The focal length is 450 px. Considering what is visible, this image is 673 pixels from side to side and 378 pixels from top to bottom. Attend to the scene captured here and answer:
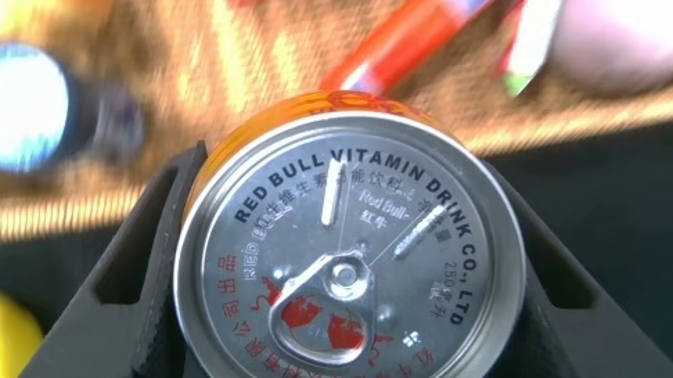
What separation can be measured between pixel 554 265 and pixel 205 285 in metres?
0.073

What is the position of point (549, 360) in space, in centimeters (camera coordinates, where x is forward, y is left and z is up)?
(8.5, -3.8, -3.1)

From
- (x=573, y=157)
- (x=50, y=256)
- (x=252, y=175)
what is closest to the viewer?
(x=252, y=175)

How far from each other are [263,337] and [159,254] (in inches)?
1.06

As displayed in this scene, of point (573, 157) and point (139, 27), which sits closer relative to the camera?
point (139, 27)

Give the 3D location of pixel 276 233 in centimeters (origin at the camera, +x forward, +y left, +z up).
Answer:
(8.6, 1.2, -0.9)

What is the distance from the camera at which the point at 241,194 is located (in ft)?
0.278

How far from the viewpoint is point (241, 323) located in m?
0.087

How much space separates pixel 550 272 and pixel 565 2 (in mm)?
183

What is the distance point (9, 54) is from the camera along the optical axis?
0.158 m

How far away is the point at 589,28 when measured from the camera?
0.745 feet

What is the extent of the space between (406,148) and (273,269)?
0.034 metres

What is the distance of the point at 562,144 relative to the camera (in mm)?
265

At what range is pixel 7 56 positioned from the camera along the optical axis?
158mm

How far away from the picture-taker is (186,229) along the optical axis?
8.3 centimetres

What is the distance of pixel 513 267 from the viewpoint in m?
0.090

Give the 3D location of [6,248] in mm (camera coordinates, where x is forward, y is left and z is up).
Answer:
(240, 190, -34)

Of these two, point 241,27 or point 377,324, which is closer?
point 377,324

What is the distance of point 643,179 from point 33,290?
352 mm

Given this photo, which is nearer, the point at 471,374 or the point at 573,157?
the point at 471,374

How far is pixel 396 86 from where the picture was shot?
255 mm

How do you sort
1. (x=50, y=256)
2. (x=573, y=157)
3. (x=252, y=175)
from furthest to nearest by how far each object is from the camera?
(x=573, y=157) → (x=50, y=256) → (x=252, y=175)
